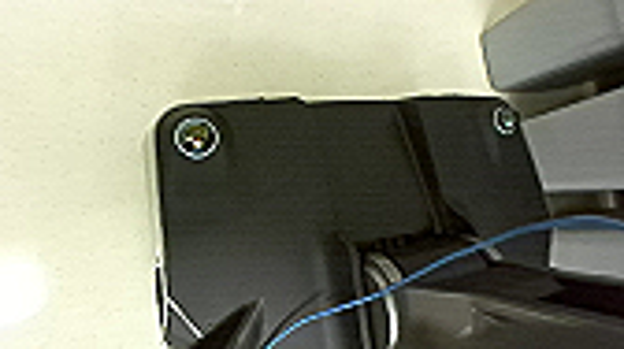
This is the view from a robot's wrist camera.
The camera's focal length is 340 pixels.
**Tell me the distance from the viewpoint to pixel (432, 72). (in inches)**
That's 38.5 in.

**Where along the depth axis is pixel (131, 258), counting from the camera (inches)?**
It's 26.0 in away.

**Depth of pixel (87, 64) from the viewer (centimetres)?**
Its depth is about 68.8 cm.

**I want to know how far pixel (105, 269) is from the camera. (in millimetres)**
About 645 mm from the camera.

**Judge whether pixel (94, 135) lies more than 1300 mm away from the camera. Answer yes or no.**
No

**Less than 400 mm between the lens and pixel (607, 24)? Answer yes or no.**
No

